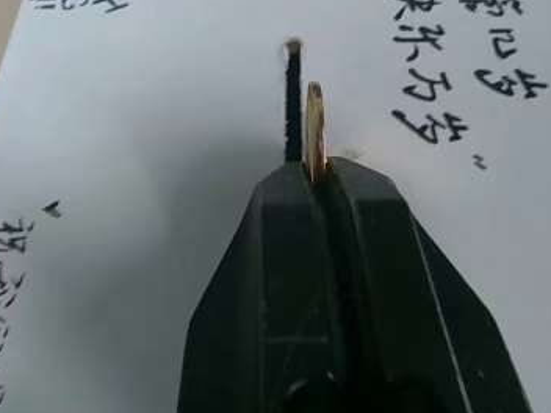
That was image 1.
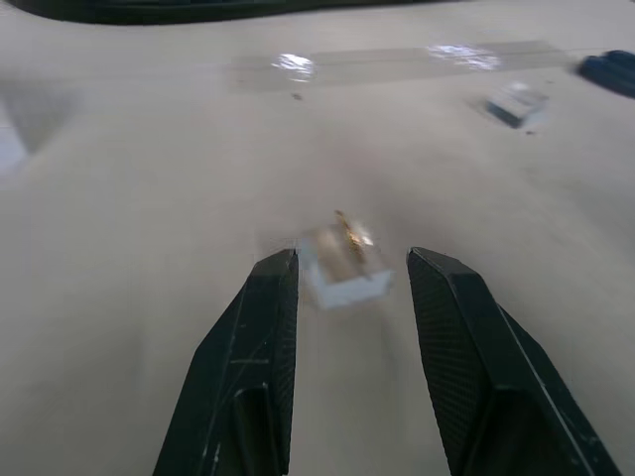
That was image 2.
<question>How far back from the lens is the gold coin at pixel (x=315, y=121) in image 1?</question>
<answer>4.3 inches</answer>
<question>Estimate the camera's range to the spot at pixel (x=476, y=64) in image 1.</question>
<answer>4.8 inches</answer>
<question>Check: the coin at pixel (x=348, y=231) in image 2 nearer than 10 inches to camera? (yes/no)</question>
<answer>yes</answer>
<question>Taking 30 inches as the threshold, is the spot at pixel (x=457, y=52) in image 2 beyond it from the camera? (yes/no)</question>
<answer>no</answer>
